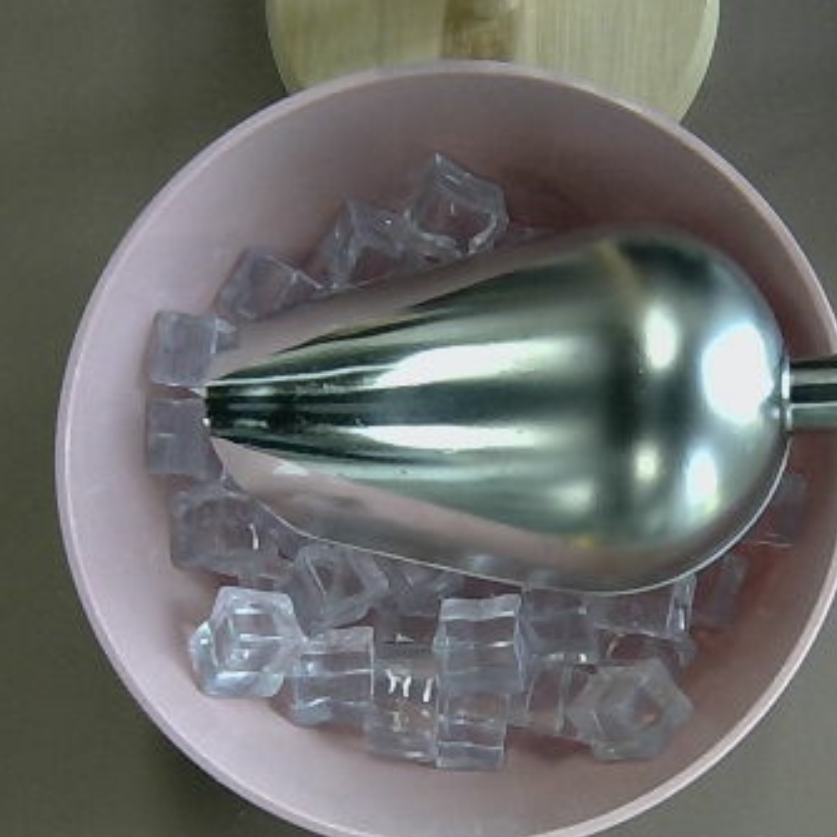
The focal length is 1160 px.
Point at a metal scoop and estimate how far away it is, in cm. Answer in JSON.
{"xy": [572, 419], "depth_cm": 27.5}
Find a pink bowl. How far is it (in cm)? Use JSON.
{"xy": [580, 156], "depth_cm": 31.3}
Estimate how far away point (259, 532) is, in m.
0.326
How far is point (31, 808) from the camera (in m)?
0.381
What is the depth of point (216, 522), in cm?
32.8
